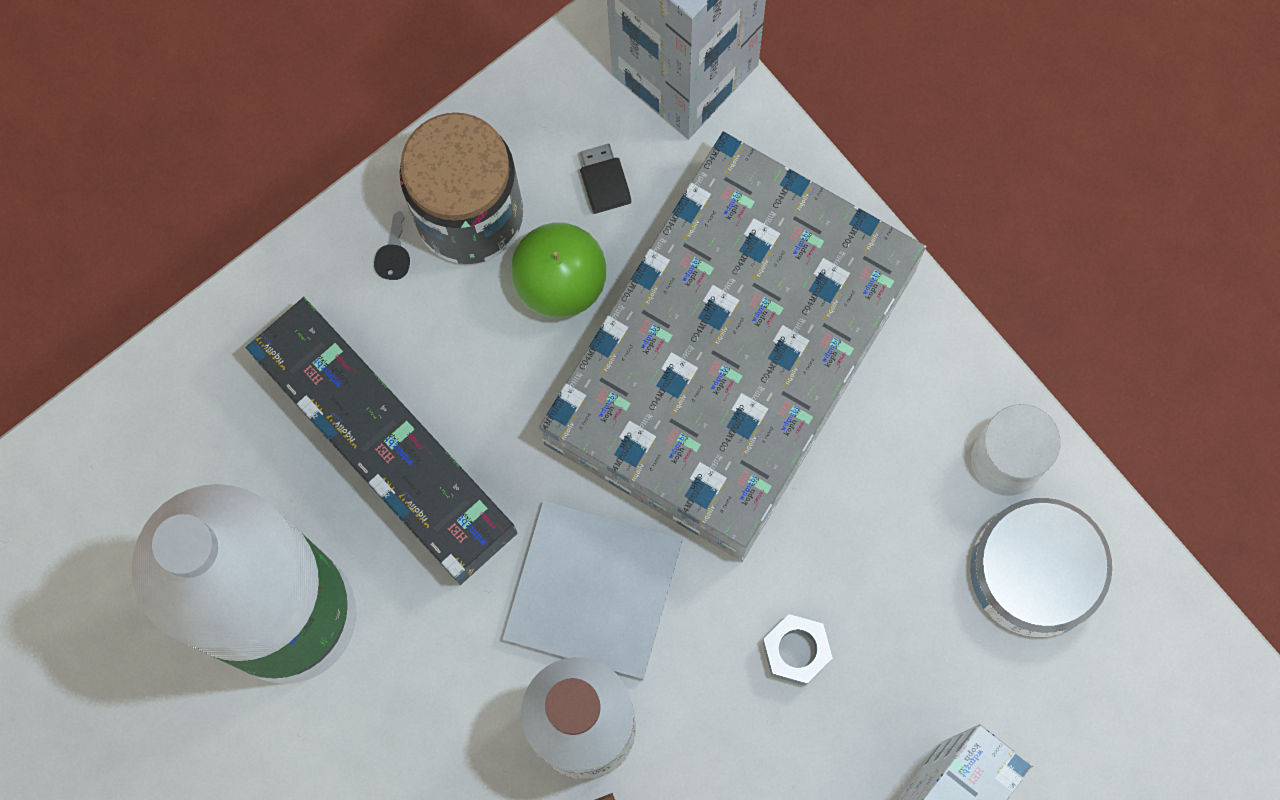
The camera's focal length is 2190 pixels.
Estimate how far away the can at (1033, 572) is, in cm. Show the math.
Actual size: about 8.8 cm
Edge pixels: (988, 612), (1094, 522)
Size in the image = sqrt((1094 - 988)^2 + (612 - 522)^2) = 139 px
Depth = focal length * actual size / size in the image = 2190 * 8.8 / 139 = 138.6 cm
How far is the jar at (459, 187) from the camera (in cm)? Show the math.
Actual size: about 7.0 cm
Edge pixels: (407, 201), (516, 174)
Size in the image = sqrt((516 - 407)^2 + (201 - 174)^2) = 112 px
Depth = focal length * actual size / size in the image = 2190 * 7.0 / 112 = 136.9 cm
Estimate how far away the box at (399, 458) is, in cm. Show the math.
Actual size: about 20.5 cm
Edge pixels: (275, 322), (489, 557)
Size in the image = sqrt((489 - 275)^2 + (557 - 322)^2) = 318 px
Depth = focal length * actual size / size in the image = 2190 * 20.5 / 318 = 141.2 cm
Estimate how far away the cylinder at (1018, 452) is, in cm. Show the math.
Actual size: about 4.5 cm
Edge pixels: (989, 423), (1041, 475)
Size in the image = sqrt((1041 - 989)^2 + (475 - 423)^2) = 74 px
Depth = focal length * actual size / size in the image = 2190 * 4.5 / 74 = 133.2 cm
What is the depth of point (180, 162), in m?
2.338
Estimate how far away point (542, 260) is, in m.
1.385
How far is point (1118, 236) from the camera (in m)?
2.308
